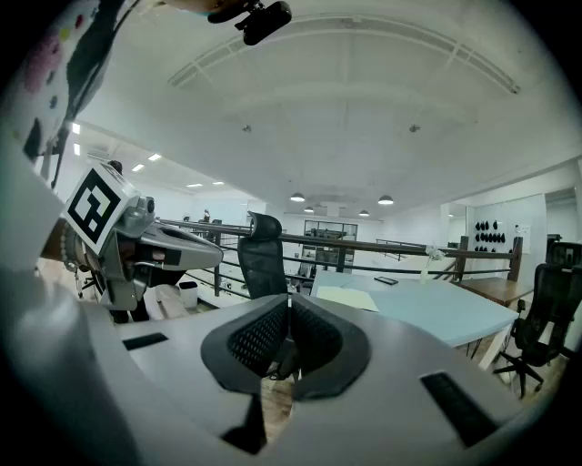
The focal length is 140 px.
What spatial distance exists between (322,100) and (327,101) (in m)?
0.113

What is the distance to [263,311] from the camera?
7.9 cm

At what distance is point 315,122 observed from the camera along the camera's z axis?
8.837ft

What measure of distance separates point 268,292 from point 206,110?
3.104 metres

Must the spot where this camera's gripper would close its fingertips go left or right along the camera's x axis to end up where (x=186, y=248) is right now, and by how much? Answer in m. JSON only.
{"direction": "left", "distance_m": 0.106}

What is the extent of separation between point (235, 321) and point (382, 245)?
4.312 ft

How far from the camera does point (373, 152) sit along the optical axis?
3.262 metres

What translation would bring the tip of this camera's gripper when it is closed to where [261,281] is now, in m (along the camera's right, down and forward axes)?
(-0.168, 0.238, 0.597)

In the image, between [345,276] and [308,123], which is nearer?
[345,276]

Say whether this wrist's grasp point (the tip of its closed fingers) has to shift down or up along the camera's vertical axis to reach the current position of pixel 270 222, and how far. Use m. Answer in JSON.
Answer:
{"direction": "up", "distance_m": 0.088}

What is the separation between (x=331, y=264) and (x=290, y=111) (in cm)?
306.2

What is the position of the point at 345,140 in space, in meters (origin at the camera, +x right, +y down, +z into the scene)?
(1.365, -2.320, 3.181)

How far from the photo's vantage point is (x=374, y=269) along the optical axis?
1.113 meters

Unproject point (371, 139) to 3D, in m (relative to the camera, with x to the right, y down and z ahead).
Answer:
(1.990, -2.257, 2.896)

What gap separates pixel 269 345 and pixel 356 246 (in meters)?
1.192

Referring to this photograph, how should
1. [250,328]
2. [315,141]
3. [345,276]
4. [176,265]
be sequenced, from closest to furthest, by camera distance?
[250,328], [176,265], [345,276], [315,141]

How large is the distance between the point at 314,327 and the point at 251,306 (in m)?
0.044

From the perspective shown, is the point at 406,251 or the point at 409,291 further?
the point at 406,251

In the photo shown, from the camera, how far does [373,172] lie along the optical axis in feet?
13.073

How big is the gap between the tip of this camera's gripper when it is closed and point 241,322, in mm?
47

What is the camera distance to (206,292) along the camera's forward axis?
1.553 metres

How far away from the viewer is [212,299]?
4.661 ft

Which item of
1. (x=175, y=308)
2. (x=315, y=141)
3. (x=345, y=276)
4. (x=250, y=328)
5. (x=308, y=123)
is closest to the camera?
(x=250, y=328)

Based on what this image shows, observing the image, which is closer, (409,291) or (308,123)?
(409,291)

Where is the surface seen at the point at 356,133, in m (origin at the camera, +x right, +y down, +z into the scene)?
(1.552, -2.357, 2.867)

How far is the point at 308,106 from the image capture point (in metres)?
2.274

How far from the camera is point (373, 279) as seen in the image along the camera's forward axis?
914mm
